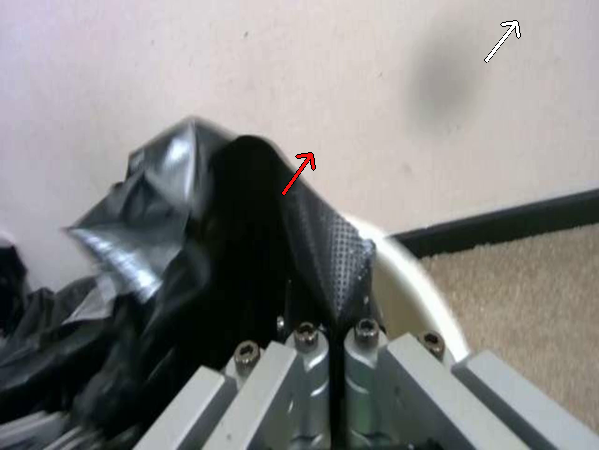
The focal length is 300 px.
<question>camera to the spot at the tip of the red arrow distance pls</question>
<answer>Roughly 47.0 centimetres</answer>
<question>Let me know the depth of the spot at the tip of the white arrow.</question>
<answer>Roughly 37.1 centimetres</answer>
